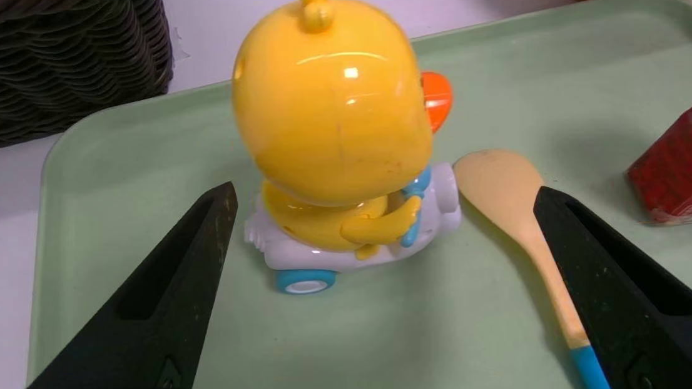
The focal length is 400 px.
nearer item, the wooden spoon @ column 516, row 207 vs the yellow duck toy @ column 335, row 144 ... the yellow duck toy
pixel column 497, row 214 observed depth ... 183 millimeters
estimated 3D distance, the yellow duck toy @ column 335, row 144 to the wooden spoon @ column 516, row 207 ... 120 millimeters
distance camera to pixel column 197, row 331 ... 90 millimeters
